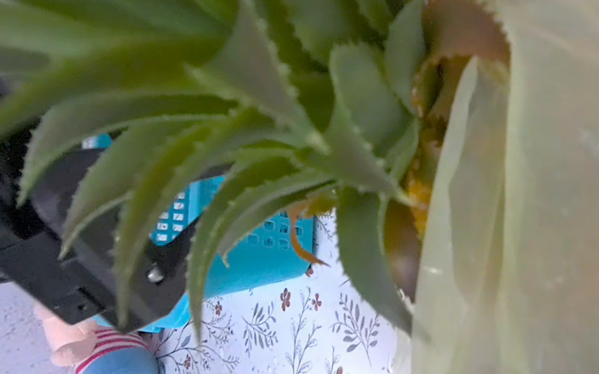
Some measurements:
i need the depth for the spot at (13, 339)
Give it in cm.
around 71.7 cm
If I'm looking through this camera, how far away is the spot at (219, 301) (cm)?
around 50.9 cm
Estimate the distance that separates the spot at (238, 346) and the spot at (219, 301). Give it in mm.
around 60 mm
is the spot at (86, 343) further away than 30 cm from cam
yes
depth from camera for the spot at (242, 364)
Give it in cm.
around 45.2 cm
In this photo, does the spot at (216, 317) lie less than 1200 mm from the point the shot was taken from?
yes
